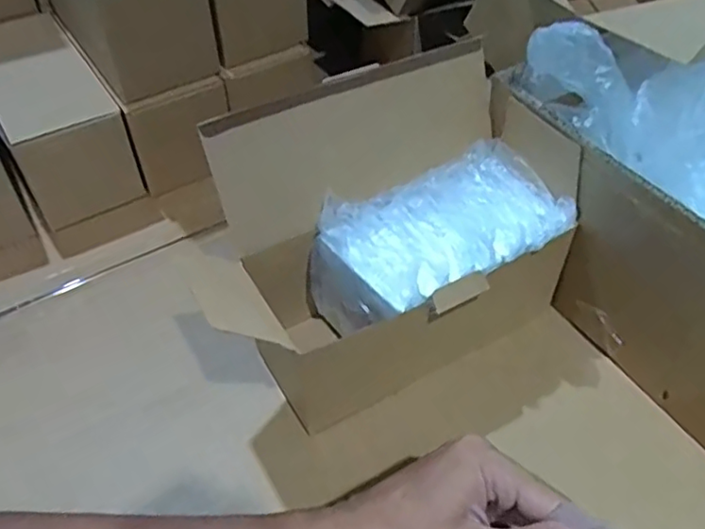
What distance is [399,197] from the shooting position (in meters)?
0.441

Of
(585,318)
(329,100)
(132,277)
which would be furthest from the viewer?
(132,277)

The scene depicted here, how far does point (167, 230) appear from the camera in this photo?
1.837 ft

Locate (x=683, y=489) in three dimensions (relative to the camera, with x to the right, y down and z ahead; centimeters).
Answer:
(20.6, 14.0, 38.7)

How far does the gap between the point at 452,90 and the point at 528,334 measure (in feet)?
0.629

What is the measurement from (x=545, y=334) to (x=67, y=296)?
388 millimetres

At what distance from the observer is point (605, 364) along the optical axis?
0.460 metres

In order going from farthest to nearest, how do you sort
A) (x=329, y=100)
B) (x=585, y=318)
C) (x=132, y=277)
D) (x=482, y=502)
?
(x=132, y=277)
(x=585, y=318)
(x=329, y=100)
(x=482, y=502)

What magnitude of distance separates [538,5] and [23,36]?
50.8cm

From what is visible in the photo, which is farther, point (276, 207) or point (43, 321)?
point (43, 321)

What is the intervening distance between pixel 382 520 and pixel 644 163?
299 millimetres

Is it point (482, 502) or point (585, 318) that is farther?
point (585, 318)

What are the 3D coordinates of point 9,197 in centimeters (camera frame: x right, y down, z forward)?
(-28.3, -5.5, 51.4)

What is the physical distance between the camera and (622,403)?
43.5cm

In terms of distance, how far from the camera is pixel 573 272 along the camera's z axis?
1.497 ft

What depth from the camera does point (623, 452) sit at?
1.342 feet

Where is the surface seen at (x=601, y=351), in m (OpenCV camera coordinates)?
(0.186, 0.065, 0.465)

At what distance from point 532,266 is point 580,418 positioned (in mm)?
135

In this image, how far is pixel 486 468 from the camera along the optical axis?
0.295 metres

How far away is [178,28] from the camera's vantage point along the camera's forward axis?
0.531 metres

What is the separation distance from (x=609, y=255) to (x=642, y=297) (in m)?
0.034

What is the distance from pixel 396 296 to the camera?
1.243ft

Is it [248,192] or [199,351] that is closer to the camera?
[248,192]
